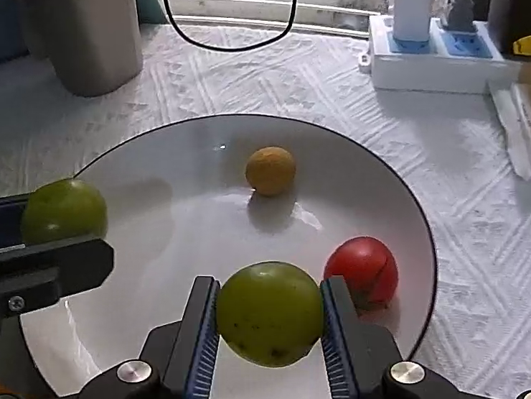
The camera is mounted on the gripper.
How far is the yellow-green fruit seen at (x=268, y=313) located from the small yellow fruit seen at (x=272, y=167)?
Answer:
11.8 centimeters
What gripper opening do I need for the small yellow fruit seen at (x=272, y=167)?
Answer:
2.5 centimeters
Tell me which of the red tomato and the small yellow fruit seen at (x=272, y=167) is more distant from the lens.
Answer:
the small yellow fruit
